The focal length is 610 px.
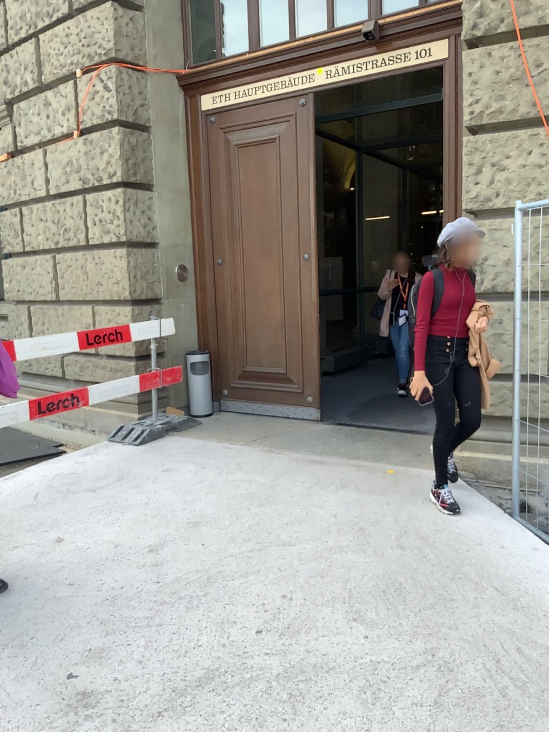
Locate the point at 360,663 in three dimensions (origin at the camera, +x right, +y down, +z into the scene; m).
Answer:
(0.31, 1.10, 2.25)

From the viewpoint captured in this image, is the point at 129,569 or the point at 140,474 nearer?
the point at 129,569

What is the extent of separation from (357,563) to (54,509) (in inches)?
75.6

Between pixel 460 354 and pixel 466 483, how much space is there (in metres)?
0.90

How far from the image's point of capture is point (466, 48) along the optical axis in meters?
3.70

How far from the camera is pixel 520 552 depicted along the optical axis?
9.91 ft

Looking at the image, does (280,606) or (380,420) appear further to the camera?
(380,420)

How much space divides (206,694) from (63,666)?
585 millimetres

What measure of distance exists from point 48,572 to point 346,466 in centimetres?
207

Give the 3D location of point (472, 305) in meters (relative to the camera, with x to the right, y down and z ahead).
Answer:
(1.11, -0.33, 3.47)

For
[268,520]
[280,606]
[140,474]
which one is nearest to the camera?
[280,606]

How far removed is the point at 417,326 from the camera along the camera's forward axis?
136 inches

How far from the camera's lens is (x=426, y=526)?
3320 mm

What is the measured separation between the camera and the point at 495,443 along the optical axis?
4.01 meters

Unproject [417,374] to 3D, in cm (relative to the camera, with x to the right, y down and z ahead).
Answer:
(79, 6, 341)

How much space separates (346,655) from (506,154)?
9.71 feet

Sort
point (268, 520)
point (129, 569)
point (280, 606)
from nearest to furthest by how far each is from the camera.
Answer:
point (280, 606) → point (129, 569) → point (268, 520)

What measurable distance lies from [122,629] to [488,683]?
4.67ft

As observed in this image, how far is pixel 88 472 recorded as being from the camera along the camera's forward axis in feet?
14.2

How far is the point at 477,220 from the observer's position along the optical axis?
12.4ft

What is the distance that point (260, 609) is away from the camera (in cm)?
262

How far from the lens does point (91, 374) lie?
4.98 metres
